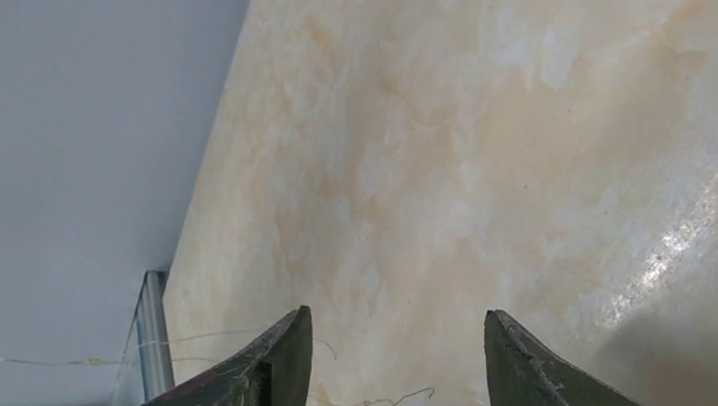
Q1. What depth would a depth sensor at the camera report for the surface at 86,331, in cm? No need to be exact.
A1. I'd say 73cm.

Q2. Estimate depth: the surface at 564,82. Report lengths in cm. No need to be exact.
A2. I'd say 17cm.

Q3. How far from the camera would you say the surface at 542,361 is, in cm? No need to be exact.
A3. Estimated at 10cm.

